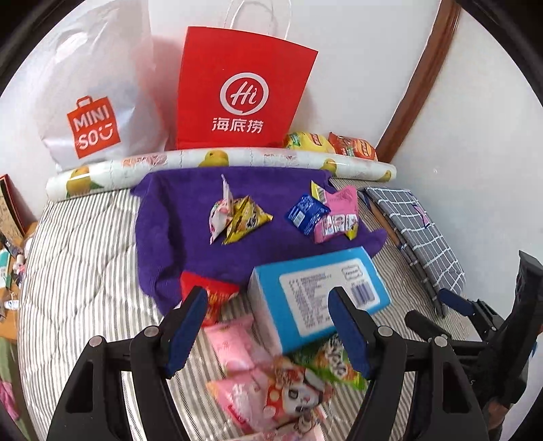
Report the depth value at the surface at (220, 245). Report lengths in cm. Digits only. 27.5
Which is closer: the surface at (319, 245), the surface at (135, 290)? surface at (135, 290)
What depth does the camera see the surface at (289, 113) at in cm? Digits only. 35.7
What's the z-distance of the surface at (414, 257) from the camera in cm? Digits only. 34.4
Is the surface at (201, 151) less than 47 cm from the camera? yes
What distance separates the surface at (278, 225) from the camera in cm? Digits only. 32.4
For the log: distance between the surface at (278, 225) and the surface at (319, 245) in cm? Digits only. 7.2
